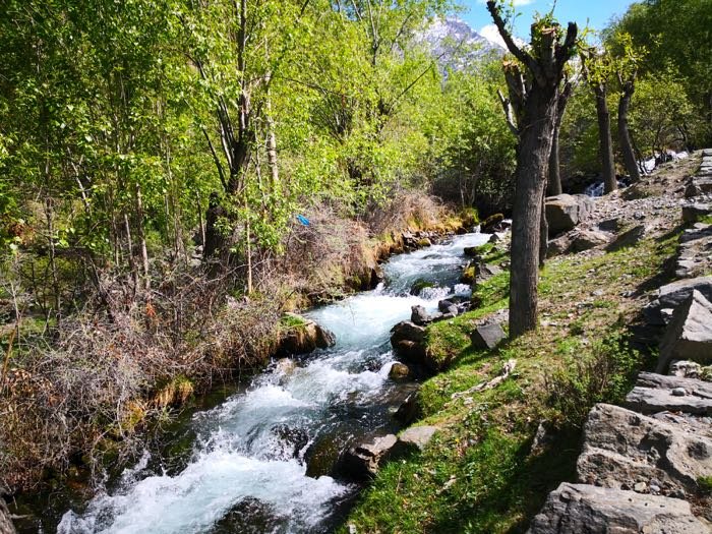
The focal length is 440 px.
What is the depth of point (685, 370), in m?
4.516
